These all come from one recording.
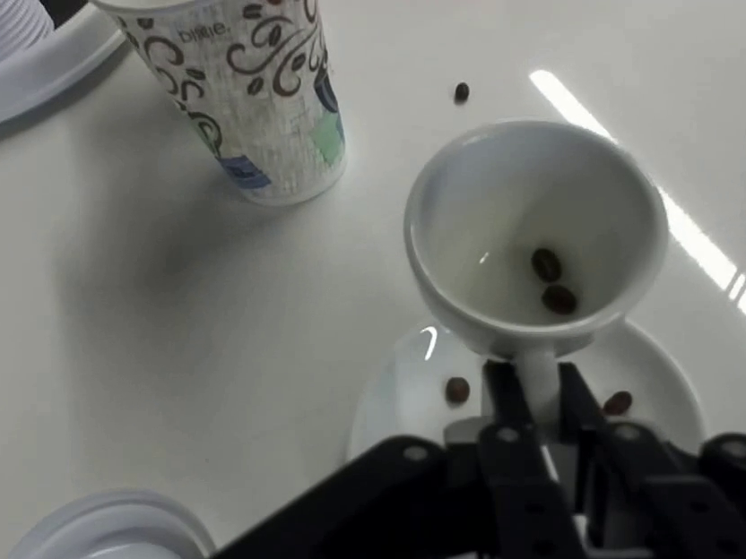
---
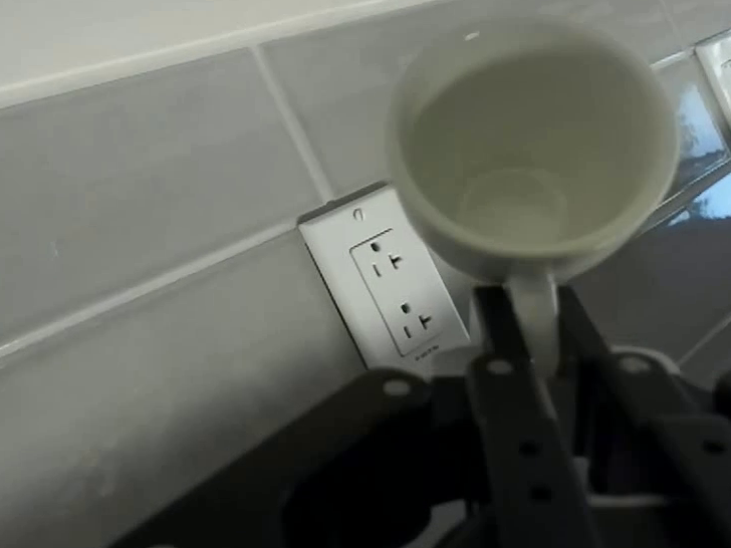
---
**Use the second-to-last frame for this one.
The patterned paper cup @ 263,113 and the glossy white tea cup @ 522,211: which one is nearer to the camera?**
the glossy white tea cup

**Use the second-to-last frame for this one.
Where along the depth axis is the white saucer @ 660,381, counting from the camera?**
around 9.1 inches

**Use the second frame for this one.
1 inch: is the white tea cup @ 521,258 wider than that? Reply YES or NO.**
YES

